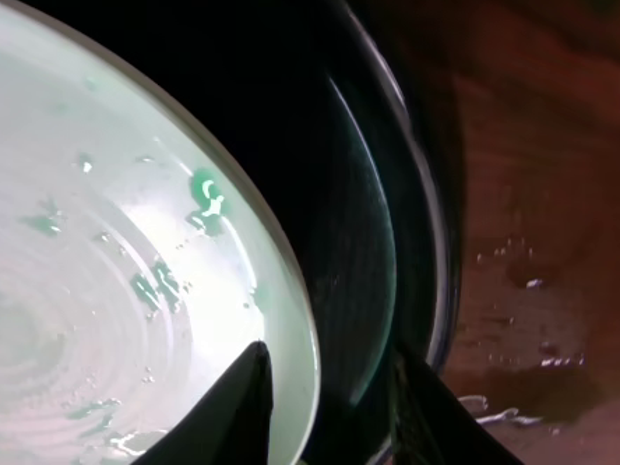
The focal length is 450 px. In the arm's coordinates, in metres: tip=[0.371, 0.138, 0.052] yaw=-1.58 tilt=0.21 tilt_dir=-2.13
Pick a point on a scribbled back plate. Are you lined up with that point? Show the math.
Scribbled back plate: at (88, 268)
Going straight down, the gripper lands at: (290, 230)
Offset right in the picture ~ -0.054 m
Offset up in the picture ~ 0.006 m (as if seen from straight overhead; perspective puts the point's pixel below the landing spot)
Picture right, in the arm's axes = (cos(yaw), sin(yaw)) = (cos(-1.58), sin(-1.58)) = (-0.009, -1.000)
Picture up, in the arm's axes = (-sin(yaw), cos(yaw)) = (1.000, -0.009)
Move = offset right * picture right + offset up * picture up = -0.054 * (-0.009, -1.000) + 0.006 * (1.000, -0.009) = (0.006, 0.054) m
New position = tip + move = (0.371, 0.138) + (0.006, 0.054) = (0.377, 0.192) m
Length of the move = sqrt(0.006**2 + 0.054**2) = 0.054 m
Lined up (within 0.02 m)? 0.054 >= 0.02, so no
